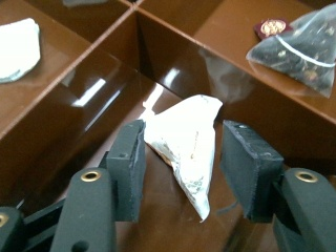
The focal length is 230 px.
camera to the white tea bag seen at x=188, y=143 distance pls
Roughly is fine. Answer in a sentence.

From where the picture was taken, the white tea bag seen at x=188, y=143 is about 4 in away.

How far is pixel x=55, y=78 away from the dark pyramid tea bag seen at x=303, y=54? Roughly is fine. Answer in a sentence.

As the crow flies, pixel x=55, y=78 to the dark pyramid tea bag seen at x=303, y=54 is 6 in.

In this picture, how far from the camera is the dark pyramid tea bag seen at x=303, y=54? Roughly is fine. Answer in a sentence.

The dark pyramid tea bag seen at x=303, y=54 has a depth from the camera of 5 in.

If I'm looking through this camera, how far away is pixel x=5, y=106? Roughly is fine. Answer in a sentence.

Along the camera's viewing axis, pixel x=5, y=106 is 5 in out.

Quick one: depth of pixel x=4, y=94? Roughly is fine. Answer in a sentence.

Pixel x=4, y=94 is at a depth of 5 in.

Is pixel x=101, y=43 or is pixel x=219, y=93 the farther one from the camera? Answer in a sentence.

For pixel x=101, y=43 versus pixel x=219, y=93, the deeper object is pixel x=219, y=93.

Give the 3D distance separating pixel x=101, y=43 and the white tea bag seen at x=188, y=143. Roughly is fine. Answer in a sentence.

The Euclidean distance from pixel x=101, y=43 to the white tea bag seen at x=188, y=143 measures 2 in.

Is it pixel x=241, y=94 or pixel x=55, y=78 that's closer to the camera? Answer in a sentence.

Looking at pixel x=241, y=94 and pixel x=55, y=78, what sits nearer the lens is pixel x=241, y=94.

